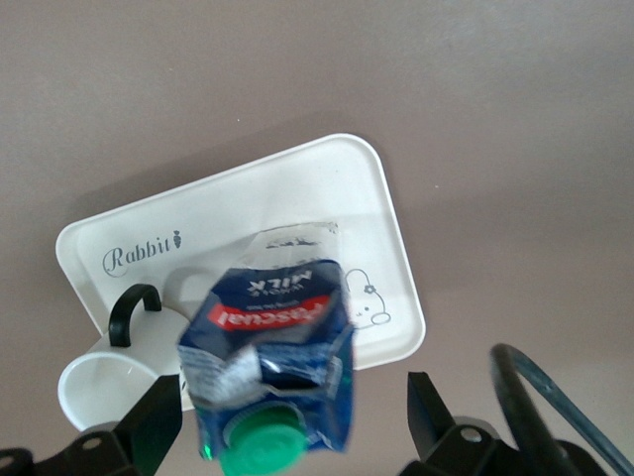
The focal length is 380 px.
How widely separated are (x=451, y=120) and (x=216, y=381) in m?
0.263

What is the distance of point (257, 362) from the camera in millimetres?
149

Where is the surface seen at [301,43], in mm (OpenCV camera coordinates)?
(-14, -150, 292)

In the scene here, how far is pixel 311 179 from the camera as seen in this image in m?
0.323

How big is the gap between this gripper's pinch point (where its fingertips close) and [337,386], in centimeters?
1.9

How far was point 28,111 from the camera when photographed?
318 mm

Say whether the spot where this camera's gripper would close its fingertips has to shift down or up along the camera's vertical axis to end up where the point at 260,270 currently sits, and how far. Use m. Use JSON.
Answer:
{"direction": "up", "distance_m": 0.041}

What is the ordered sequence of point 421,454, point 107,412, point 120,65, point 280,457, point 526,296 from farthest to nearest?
point 526,296
point 107,412
point 120,65
point 280,457
point 421,454

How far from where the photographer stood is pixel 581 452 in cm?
9.3

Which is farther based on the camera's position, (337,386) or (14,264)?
(14,264)

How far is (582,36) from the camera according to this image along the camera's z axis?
0.282 m

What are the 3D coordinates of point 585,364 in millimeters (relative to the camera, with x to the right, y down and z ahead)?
(264, 124, 376)

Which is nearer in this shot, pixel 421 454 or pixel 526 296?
pixel 421 454

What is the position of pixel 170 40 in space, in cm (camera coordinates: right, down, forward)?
(-11.5, -15.5, 29.6)

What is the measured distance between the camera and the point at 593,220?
0.328 m

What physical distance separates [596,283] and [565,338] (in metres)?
0.062

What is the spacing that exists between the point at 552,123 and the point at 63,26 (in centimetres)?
39.2

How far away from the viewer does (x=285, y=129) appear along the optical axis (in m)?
0.314

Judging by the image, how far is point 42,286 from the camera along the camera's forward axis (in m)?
0.372

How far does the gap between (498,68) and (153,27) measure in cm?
26.8

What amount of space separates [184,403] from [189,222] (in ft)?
0.636

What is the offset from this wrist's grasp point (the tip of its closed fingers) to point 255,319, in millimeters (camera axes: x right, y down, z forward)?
(-19, -23, 12)

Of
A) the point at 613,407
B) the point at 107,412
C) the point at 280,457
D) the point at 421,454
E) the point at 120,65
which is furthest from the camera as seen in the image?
the point at 613,407

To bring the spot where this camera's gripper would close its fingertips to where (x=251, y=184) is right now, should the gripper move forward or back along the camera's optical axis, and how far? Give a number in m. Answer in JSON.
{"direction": "forward", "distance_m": 0.163}

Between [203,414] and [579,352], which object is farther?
[579,352]

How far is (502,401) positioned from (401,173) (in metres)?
0.241

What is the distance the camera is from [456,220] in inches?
13.14
